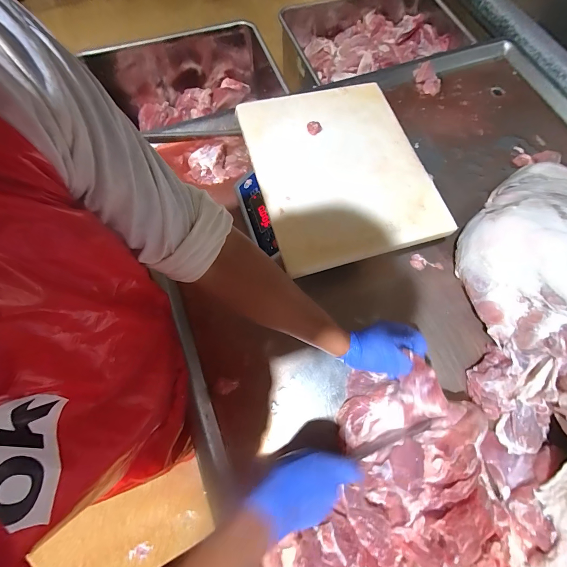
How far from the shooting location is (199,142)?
0.717m

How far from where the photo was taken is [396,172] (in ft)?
1.746

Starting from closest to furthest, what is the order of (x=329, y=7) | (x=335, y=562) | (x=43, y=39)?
(x=43, y=39) < (x=335, y=562) < (x=329, y=7)

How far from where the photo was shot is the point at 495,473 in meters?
0.486

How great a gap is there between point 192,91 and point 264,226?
0.953m

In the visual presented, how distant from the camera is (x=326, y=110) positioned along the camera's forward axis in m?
0.576

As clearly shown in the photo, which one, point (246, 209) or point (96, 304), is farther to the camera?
point (246, 209)

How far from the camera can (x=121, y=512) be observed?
3.793 feet

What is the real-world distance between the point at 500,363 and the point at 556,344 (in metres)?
0.091

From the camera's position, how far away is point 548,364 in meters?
0.488

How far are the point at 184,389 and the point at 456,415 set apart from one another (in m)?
0.420

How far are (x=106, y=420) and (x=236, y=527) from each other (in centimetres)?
18.4

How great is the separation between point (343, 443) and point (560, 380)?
379 millimetres

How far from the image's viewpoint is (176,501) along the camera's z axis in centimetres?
120.4

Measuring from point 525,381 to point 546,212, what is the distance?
0.291 meters

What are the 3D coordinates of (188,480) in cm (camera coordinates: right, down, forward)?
(-36.5, 77.2, 125.5)

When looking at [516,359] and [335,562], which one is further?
[516,359]

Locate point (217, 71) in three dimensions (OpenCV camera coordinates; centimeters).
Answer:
(-27.5, -90.7, 126.6)

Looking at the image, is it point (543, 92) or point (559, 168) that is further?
point (543, 92)

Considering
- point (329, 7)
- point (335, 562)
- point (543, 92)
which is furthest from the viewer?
point (329, 7)

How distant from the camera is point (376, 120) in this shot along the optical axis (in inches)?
22.46

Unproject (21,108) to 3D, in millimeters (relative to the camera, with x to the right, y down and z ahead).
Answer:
(-136, -93, 164)

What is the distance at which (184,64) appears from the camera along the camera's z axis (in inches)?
49.72
